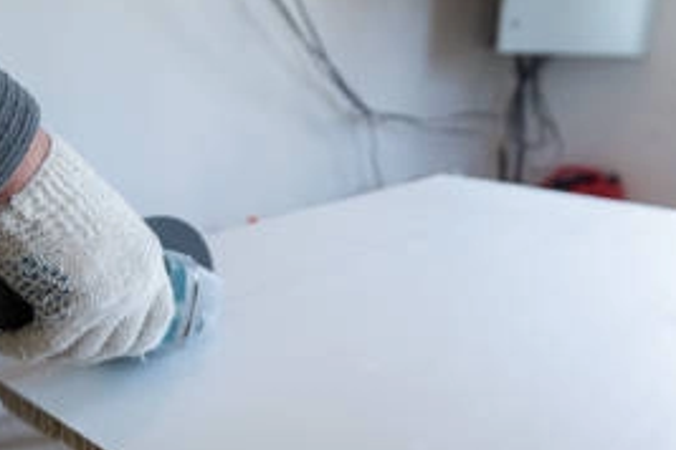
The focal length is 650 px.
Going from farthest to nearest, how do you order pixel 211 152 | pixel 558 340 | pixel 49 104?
pixel 211 152 > pixel 49 104 > pixel 558 340

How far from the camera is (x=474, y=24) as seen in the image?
8.40 ft

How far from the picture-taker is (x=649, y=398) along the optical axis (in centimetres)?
51

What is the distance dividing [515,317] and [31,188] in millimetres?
463

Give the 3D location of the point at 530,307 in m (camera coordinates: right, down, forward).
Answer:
(0.21, 0.09, 0.68)

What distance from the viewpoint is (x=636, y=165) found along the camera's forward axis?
2.66 m

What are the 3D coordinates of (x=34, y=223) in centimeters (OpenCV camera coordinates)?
(-19, 0, 40)

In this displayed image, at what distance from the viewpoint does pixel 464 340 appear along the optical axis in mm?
608

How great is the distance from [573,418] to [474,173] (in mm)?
2417

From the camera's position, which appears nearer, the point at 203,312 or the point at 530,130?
the point at 203,312

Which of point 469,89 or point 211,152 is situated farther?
point 469,89

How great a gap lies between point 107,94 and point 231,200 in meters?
0.46

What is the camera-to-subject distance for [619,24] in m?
2.37

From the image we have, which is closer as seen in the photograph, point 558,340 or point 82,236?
point 82,236

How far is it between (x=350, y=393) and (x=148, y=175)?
125 cm

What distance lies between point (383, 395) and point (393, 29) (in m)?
1.91

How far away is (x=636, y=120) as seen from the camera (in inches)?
103

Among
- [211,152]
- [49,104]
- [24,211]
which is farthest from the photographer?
[211,152]

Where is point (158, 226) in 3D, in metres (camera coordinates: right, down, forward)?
(-0.18, 0.00, 0.65)

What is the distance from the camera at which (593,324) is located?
2.10 ft

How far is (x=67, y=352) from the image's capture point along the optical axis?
463mm

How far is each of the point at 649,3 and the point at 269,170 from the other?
1.58 meters

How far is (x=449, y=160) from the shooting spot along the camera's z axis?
266 centimetres
